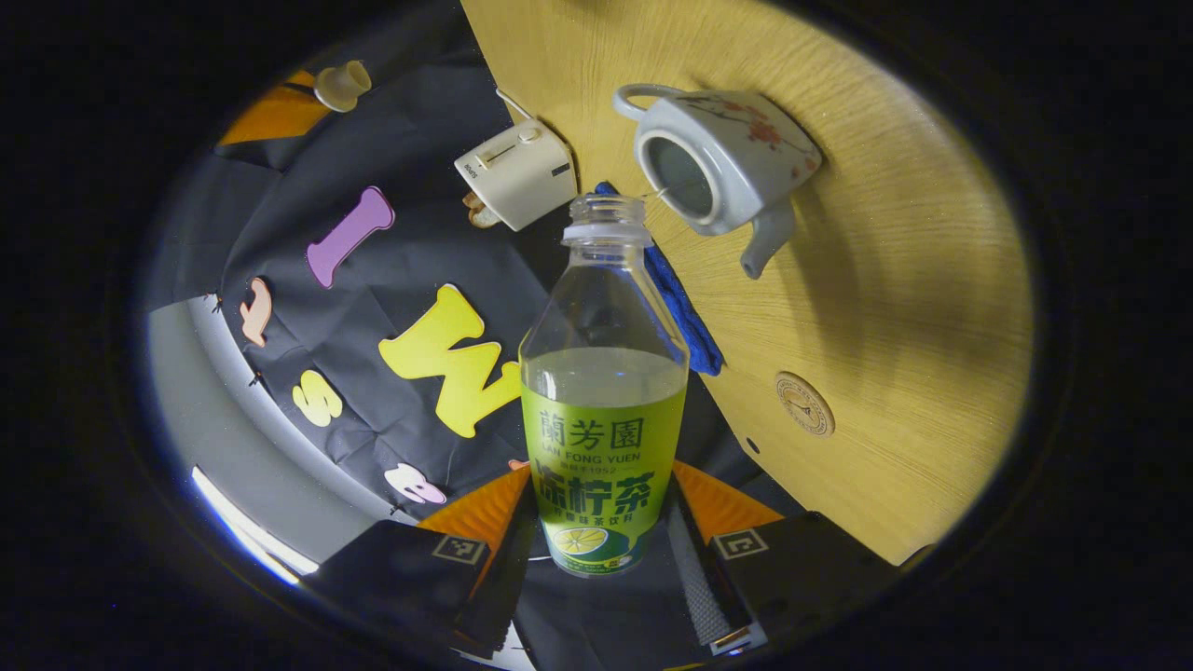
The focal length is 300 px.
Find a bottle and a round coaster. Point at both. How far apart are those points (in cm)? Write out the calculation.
Bottle: pixel (602, 352), depth ~ 8.8 cm
Round coaster: pixel (802, 399), depth ~ 27.2 cm
Offset in the image plane ~ 23.8 cm
Depth offset = 27.2 - 8.8 = 18.4 cm
Distance = sqrt(offset in the image plane**2 + depth offset**2) = sqrt(23.8**2 + 18.4**2) = 30.1 cm
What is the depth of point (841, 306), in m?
0.148
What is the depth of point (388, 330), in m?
0.575
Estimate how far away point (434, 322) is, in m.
0.579
